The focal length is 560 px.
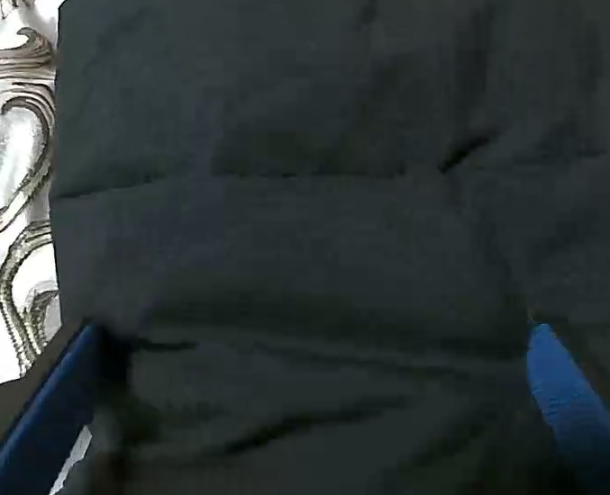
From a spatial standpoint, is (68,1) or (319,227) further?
(68,1)

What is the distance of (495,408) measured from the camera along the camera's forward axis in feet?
0.36

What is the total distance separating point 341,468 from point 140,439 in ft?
0.14

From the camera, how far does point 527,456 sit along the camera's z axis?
0.332 feet

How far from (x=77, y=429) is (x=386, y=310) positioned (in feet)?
0.22

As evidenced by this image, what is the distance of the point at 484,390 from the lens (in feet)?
0.37

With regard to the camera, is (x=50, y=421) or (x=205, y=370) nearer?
(x=50, y=421)

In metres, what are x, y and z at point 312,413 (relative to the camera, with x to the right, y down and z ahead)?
(0.001, 0.034, 0.111)

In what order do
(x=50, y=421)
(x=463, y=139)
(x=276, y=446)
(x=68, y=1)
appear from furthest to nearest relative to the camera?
(x=68, y=1) > (x=463, y=139) > (x=276, y=446) > (x=50, y=421)

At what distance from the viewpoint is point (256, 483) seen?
10.4 cm

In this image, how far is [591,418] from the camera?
0.08m

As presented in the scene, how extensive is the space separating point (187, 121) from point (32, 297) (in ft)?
0.24

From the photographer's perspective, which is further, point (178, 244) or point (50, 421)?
point (178, 244)

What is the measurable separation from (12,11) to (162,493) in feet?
0.78

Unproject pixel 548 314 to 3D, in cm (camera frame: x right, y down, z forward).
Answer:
(5.6, 1.7, 12.1)

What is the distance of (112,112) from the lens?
150 millimetres

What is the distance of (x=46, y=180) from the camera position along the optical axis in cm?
17.6

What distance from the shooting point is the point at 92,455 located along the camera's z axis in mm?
106

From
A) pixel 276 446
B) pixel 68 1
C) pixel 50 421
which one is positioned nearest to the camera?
pixel 50 421

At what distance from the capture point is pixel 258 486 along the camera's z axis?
103mm

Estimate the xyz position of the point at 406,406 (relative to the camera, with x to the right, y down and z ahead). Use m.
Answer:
(0.021, 0.034, 0.112)

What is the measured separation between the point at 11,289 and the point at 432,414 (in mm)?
125

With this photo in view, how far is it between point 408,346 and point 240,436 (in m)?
0.04
